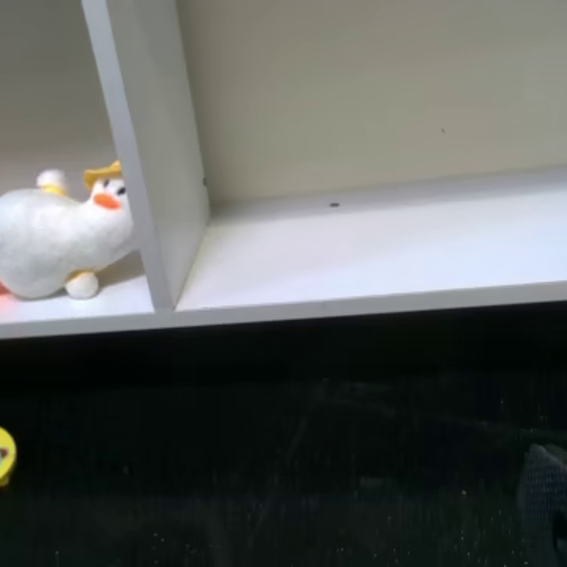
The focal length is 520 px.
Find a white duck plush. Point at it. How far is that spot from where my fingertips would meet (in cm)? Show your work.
Where the fingertips would meet: at (221, 447), depth: about 9.9 cm
White duck plush: at (55, 237), depth: about 34.3 cm
Forward = object depth - fingertip depth = 34.3 - 9.9 = 24.4 cm
Right of the fingertips: about -10.9 cm
Down from the fingertips: about -6.5 cm
Total distance = sqrt(forward^2 + right^2 + down^2) = sqrt(24.4^2 + (-10.9)^2 + (-6.5)^2) = 27.5 cm
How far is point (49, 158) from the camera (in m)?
0.460
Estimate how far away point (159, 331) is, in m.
0.469
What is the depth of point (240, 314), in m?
0.319
